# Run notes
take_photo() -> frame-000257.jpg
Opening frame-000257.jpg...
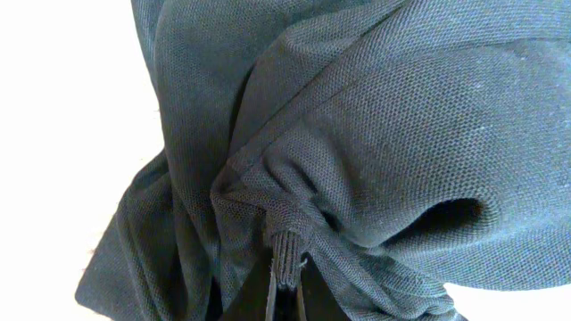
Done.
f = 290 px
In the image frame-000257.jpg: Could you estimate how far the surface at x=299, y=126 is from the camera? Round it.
Approximately 9 cm.
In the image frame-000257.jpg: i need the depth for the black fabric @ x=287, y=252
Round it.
Approximately 8 cm.
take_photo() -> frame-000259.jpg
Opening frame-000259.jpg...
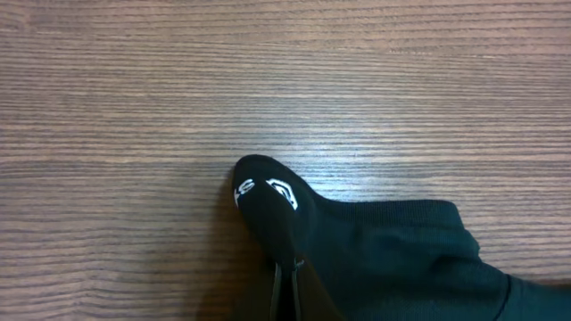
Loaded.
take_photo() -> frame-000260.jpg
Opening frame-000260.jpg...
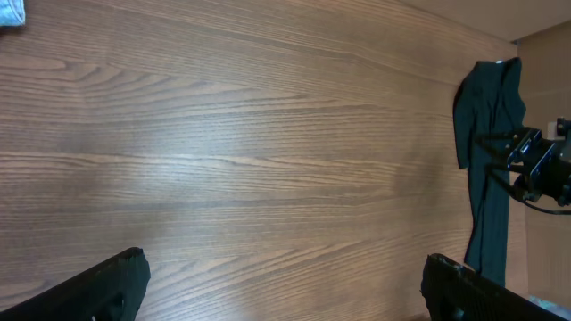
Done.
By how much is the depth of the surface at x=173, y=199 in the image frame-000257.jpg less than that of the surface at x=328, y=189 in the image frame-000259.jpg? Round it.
7 cm.
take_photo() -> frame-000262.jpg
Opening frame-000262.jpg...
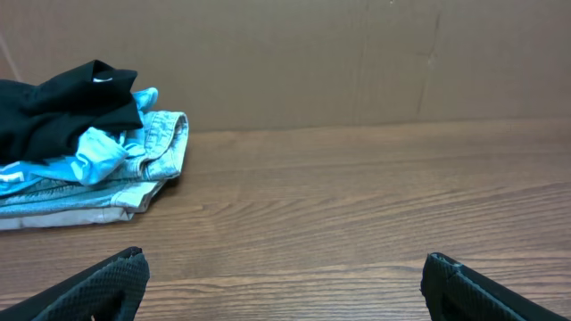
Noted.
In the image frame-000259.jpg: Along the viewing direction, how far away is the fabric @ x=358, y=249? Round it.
Approximately 17 cm.
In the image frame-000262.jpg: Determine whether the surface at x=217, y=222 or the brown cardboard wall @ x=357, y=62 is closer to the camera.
The surface at x=217, y=222.
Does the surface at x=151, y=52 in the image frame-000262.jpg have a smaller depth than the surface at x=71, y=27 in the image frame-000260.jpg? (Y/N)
N.
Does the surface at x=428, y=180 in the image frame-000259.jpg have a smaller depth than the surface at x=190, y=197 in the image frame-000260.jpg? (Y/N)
Y.
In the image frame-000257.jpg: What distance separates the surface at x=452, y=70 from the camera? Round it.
Approximately 7 cm.
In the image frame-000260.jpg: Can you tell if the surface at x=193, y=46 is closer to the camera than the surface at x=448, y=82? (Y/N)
Y.
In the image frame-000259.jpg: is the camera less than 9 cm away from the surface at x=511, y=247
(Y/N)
N.
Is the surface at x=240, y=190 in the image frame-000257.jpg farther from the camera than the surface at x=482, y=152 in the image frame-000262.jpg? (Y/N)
N.
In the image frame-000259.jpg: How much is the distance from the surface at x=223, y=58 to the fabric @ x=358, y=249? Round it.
Approximately 15 cm.
